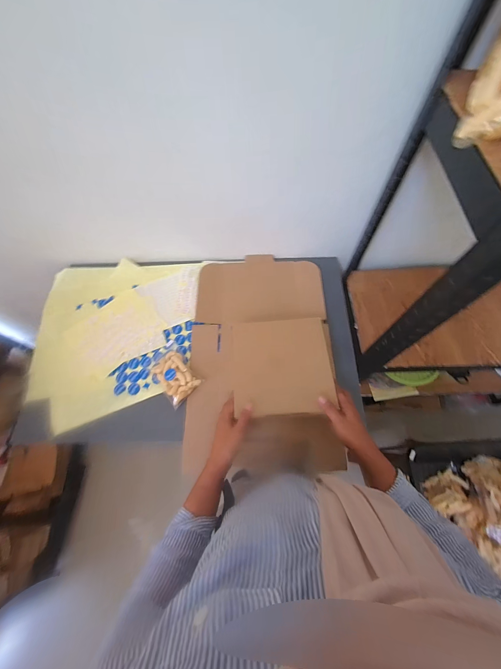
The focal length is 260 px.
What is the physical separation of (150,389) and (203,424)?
157mm

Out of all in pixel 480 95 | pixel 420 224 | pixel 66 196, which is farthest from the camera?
pixel 66 196

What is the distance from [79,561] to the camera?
1.242m

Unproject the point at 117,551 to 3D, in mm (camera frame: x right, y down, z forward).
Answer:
(-693, 1126, 1369)

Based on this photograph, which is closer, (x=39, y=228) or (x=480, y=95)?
(x=480, y=95)

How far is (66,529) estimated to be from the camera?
3.950ft

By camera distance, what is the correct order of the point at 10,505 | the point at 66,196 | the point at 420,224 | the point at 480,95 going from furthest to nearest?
the point at 66,196 → the point at 10,505 → the point at 420,224 → the point at 480,95

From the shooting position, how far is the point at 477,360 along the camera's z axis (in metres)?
0.652

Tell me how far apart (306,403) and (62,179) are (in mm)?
1440

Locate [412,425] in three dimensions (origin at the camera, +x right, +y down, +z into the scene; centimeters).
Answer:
(79.1, 44.2, 128.3)

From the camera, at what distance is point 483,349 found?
26.00 inches

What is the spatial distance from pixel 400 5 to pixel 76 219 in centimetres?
143.4

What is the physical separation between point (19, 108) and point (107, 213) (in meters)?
0.457

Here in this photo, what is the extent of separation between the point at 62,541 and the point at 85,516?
0.112m

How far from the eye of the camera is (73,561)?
1.224m

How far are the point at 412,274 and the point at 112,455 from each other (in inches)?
60.74

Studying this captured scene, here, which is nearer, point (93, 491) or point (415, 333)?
point (415, 333)

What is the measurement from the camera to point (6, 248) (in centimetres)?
118.5

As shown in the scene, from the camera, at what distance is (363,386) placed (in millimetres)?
963

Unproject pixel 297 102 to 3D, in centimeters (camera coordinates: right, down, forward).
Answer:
(12.2, -60.0, 68.2)

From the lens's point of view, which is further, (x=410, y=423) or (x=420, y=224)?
(x=410, y=423)

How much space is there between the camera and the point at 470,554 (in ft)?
1.177

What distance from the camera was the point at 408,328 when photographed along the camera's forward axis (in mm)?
468
